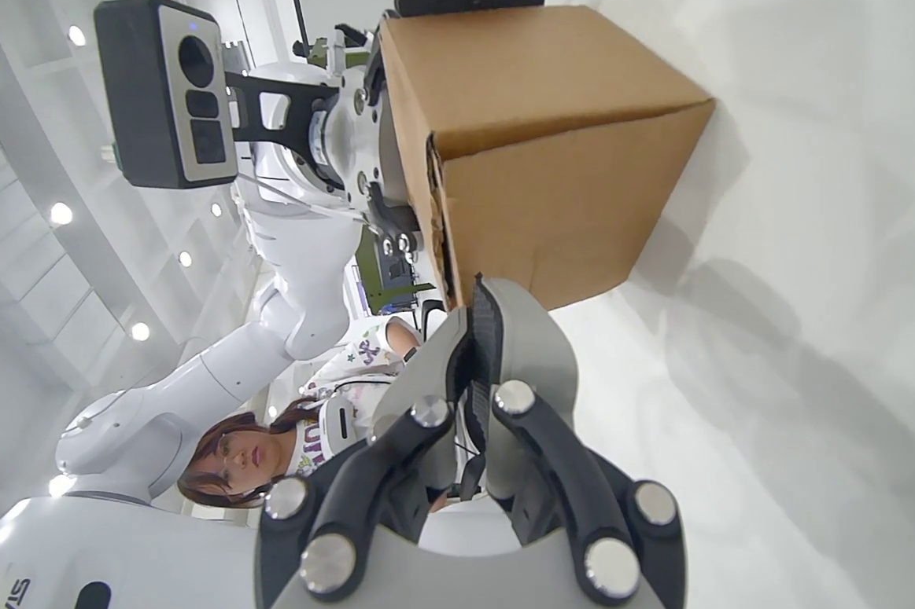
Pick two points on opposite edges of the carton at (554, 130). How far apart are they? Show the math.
Physical size ≈ 11.3 cm
Opposite edges: (542, 6), (572, 303)
Size in the image = sqrt((572 - 542)^2 + (303 - 6)^2) = 299 px
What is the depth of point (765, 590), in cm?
11.9
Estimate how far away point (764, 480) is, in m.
0.113
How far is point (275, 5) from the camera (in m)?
4.719
